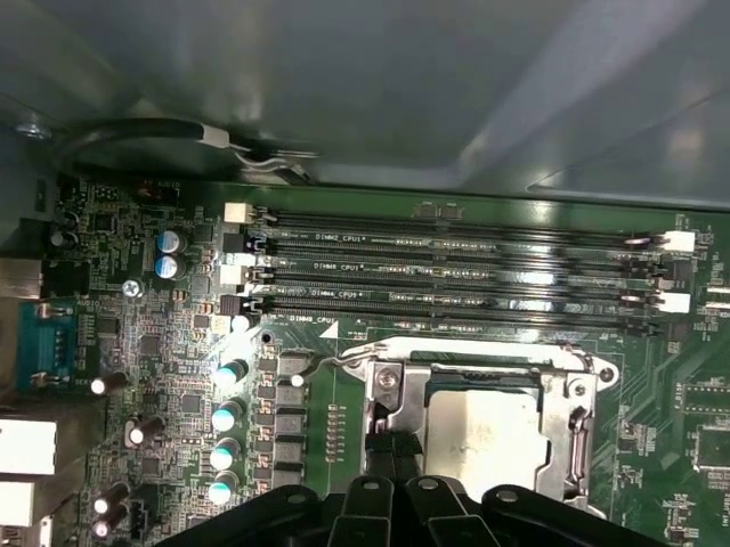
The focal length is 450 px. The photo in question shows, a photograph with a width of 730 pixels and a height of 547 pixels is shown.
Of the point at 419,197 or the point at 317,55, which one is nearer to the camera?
the point at 317,55

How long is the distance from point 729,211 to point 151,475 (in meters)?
0.239

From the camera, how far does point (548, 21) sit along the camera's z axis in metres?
0.060

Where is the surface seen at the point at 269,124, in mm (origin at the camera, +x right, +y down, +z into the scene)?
(-25, -40, 116)

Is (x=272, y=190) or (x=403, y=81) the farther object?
(x=272, y=190)

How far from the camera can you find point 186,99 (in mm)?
100

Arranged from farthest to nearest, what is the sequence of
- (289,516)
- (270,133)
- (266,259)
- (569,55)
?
1. (266,259)
2. (270,133)
3. (289,516)
4. (569,55)

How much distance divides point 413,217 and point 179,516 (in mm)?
143

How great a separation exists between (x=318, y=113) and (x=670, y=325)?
0.444ft

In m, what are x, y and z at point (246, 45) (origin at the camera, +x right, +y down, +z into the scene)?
(-0.020, -0.039, 0.074)

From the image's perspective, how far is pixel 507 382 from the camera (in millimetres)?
166

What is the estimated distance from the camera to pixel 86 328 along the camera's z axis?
0.548 feet

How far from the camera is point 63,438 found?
14.3cm

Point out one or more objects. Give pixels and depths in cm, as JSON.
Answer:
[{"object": "cpu", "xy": [485, 438], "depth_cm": 16.1}]

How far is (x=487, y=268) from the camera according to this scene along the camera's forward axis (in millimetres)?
166

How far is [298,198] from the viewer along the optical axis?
0.165 meters

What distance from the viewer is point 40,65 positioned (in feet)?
0.268

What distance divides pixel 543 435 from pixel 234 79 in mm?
152
